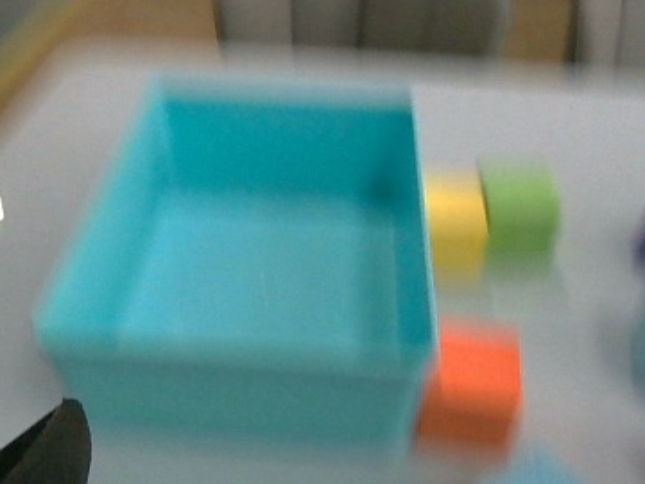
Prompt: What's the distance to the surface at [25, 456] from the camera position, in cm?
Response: Estimated at 8.3 cm.

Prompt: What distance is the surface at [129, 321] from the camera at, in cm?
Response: Roughly 54.0 cm from the viewpoint.

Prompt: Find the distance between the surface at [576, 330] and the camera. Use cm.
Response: It's about 54.1 cm away.

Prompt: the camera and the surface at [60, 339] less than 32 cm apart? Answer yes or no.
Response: No

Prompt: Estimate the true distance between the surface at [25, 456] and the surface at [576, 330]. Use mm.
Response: It comes to 513 mm.

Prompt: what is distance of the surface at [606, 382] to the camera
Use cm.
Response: About 50.4 cm.

